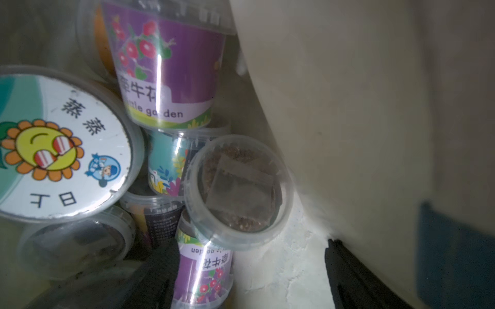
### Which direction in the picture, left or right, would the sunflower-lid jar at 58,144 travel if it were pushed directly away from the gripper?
left

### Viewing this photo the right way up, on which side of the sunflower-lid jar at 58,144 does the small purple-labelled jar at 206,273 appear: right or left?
right

